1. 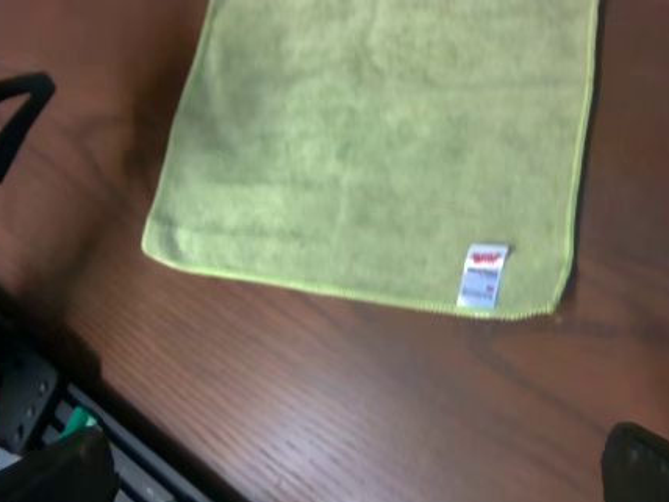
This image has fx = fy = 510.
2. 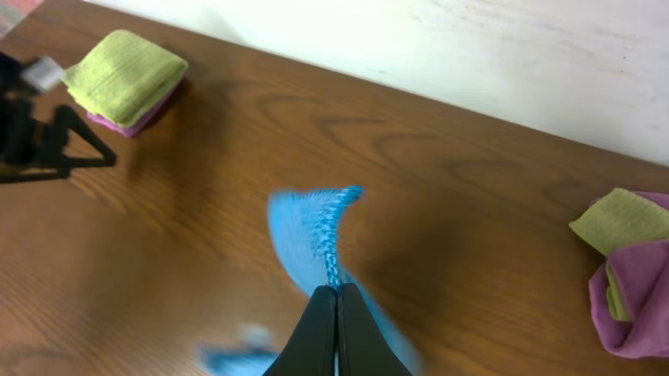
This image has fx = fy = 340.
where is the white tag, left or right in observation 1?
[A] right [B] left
[A] right
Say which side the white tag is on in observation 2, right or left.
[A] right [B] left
[B] left
